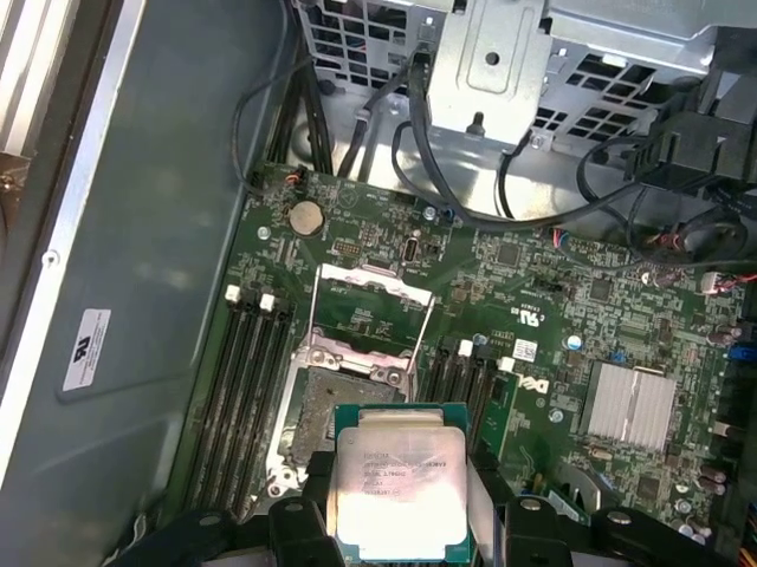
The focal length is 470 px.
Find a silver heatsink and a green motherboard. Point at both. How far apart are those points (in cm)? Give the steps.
Silver heatsink: pixel (629, 404), depth ~ 26.4 cm
Green motherboard: pixel (529, 331), depth ~ 27.8 cm
Gap in the image plane ~ 6.7 cm
Depth gap = 27.8 - 26.4 = 1.4 cm
Straight-line distance = sqrt(gap in the image plane**2 + depth gap**2) = sqrt(6.7**2 + 1.4**2) = 6.8 cm
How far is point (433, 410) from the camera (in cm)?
16.8
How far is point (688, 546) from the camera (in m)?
0.10
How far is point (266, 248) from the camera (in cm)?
28.4
